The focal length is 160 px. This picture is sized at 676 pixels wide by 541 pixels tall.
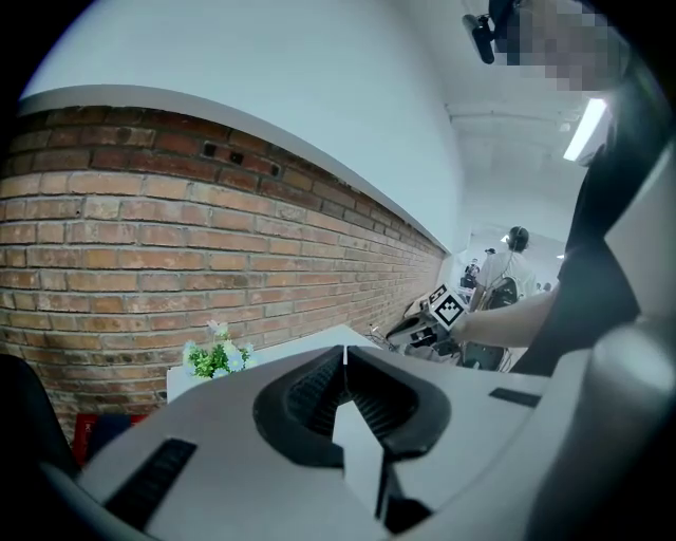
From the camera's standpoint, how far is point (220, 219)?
364 millimetres

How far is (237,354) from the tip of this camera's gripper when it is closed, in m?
0.35

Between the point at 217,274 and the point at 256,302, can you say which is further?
the point at 256,302

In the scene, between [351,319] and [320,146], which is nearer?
[320,146]

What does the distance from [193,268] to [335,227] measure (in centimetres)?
52.4

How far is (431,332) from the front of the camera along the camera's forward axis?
32.2 cm

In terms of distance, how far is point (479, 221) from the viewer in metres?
2.18

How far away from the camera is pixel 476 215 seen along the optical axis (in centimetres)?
219.4

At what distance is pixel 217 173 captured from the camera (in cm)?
32.2

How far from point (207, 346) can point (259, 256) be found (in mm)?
345

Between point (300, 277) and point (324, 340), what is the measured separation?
0.32 m

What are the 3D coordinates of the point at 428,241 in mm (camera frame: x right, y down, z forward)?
(989, -321, 1644)

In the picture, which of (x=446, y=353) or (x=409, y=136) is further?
(x=409, y=136)

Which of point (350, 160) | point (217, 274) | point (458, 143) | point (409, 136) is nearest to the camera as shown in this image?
point (217, 274)

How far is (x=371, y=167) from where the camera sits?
0.51 meters

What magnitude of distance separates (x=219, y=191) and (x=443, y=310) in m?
0.62

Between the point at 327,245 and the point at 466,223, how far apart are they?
2.87 meters

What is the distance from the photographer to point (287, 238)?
52.6 centimetres

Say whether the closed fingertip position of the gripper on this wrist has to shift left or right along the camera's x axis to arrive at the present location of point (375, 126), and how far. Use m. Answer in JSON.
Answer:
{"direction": "right", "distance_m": 0.124}

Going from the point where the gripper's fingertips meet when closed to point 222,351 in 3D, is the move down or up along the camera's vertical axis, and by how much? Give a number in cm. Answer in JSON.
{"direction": "down", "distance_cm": 13.7}

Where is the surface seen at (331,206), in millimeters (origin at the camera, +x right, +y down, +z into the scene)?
(-35, -255, 616)

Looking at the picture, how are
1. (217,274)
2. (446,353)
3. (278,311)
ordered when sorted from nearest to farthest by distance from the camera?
(446,353)
(217,274)
(278,311)

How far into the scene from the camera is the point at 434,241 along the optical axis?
5.059ft

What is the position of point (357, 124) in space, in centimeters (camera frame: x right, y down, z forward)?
(5.8, -47.8, 41.4)

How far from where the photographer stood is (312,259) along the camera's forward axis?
62.2 cm

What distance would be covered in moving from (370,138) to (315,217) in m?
0.35

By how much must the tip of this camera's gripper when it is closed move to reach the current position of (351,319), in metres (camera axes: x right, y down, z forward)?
(0.060, 0.246, 0.827)
